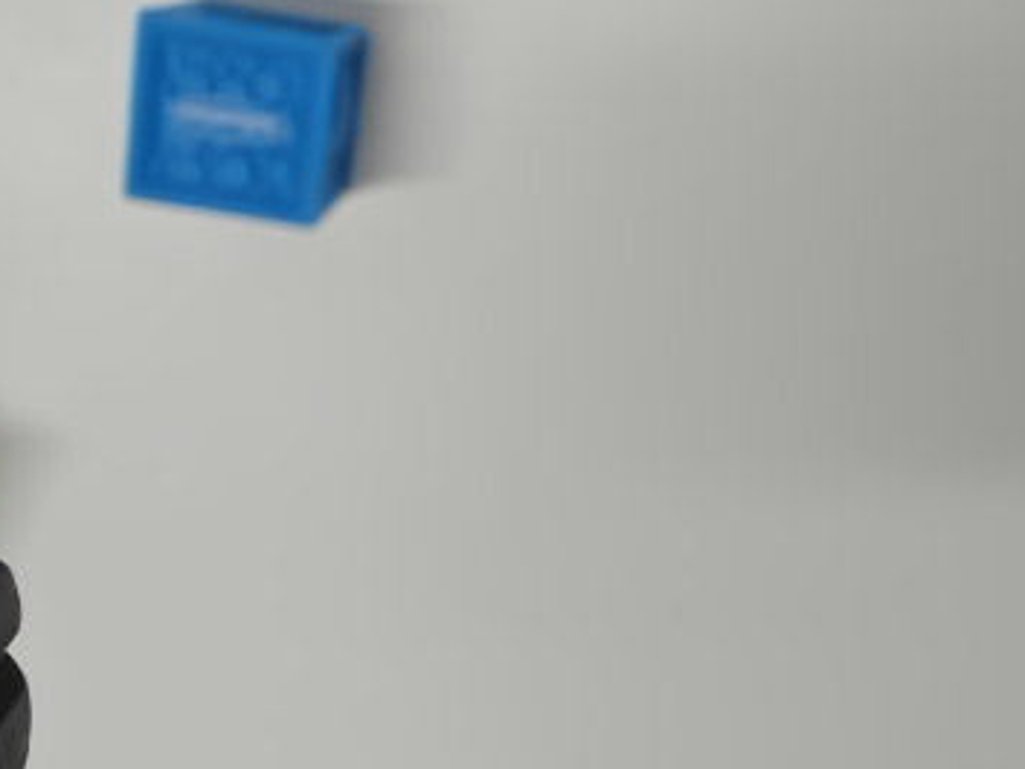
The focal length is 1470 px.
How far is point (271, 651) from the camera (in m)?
0.493
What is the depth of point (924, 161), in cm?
45.9
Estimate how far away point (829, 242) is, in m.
0.464
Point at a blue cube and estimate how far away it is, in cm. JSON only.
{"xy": [248, 94], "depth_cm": 40.8}
